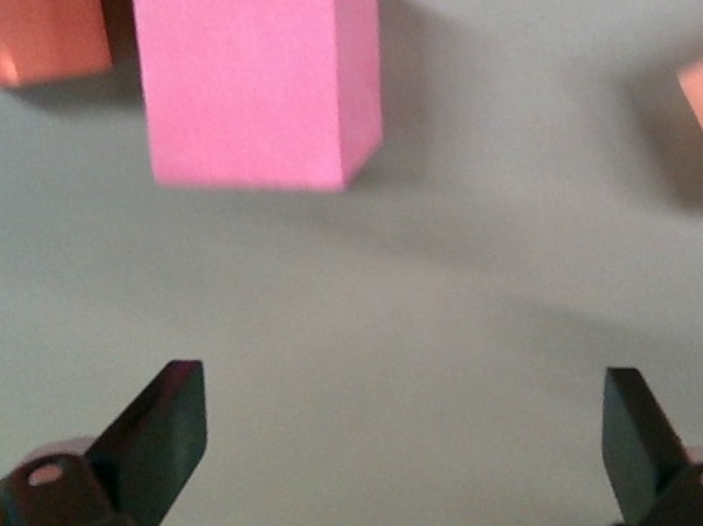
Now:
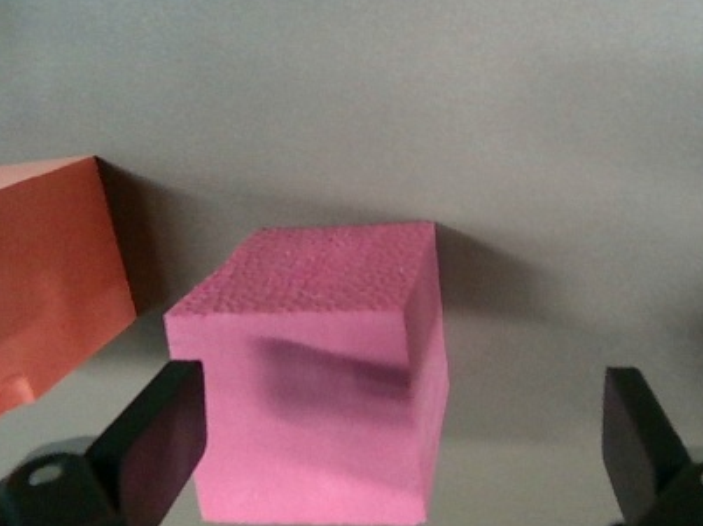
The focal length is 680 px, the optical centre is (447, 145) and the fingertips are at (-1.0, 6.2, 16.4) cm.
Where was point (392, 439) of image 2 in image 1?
[318, 105]
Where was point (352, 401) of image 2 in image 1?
[287, 69]
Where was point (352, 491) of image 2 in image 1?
[282, 153]
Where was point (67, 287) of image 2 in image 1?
[53, 6]
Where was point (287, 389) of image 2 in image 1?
[232, 56]
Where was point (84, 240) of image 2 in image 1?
out of view
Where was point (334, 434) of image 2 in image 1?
[271, 99]
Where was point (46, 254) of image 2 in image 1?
out of view
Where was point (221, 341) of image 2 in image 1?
[179, 13]
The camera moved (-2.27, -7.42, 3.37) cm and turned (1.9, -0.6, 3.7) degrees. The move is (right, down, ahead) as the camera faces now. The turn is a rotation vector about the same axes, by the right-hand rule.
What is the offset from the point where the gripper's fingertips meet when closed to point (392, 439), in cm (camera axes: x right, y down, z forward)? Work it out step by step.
Match in image 1: (318, 105)
Lens distortion: small
Without the rotation = (318, 105) rotated by (-1.9, 0.6, -3.7) degrees = (324, 136)
Disparity in y = 136 − 439 = -303 px
Pixels from centre = 136 − 145 = -9 px
Depth = (focal length × move down − pixels from centre × move ahead) / disparity = (680 × (-7.42) − (-9) × 3.37) / (-303) = (-5045.6 − (-30.33)) / (-303) = -5015.27 / (-303) = 16.6 cm
Right of the camera = (x − centre x) × depth / focal length = (392 − 447) × 16.6 / 680 = -1.3 cm
Down from the camera = (y − centre y) × depth / focal length = (439 − 145) × 16.6 / 680 = 7.2 cm
Offset = (right, down, depth) − fingertips = (-1.3, 7.2, 16.6) − (-1.0, 6.2, 16.4) = (-0.3, 1.0, 0.2) cm
Between the fingers? maybe
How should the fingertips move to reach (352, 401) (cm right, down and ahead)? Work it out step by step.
Match in image 1: (287, 69)
Lens distortion: small
Without the rotation = (287, 69) rotated by (-1.9, 0.6, -3.7) degrees = (291, 102)
Disparity in y = 102 − 401 = -299 px
Pixels from centre = 102 − 145 = -43 px
Depth = (focal length × move down − pixels from centre × move ahead) / disparity = (680 × (-7.42) − (-43) × 3.37) / (-299) = (-5045.6 − (-144.91)) / (-299) = -4900.69 / (-299) = 16.4 cm
Right of the camera = (x − centre x) × depth / focal length = (352 − 447) × 16.4 / 680 = -2.3 cm
Down from the camera = (y − centre y) × depth / focal length = (401 − 145) × 16.4 / 680 = 6.2 cm
Offset = (right, down, depth) − fingertips = (-2.3, 6.2, 16.4) − (-1.0, 6.2, 16.4) = (-1.3, 0.0, 0.0) cm
Between the fingers? yes
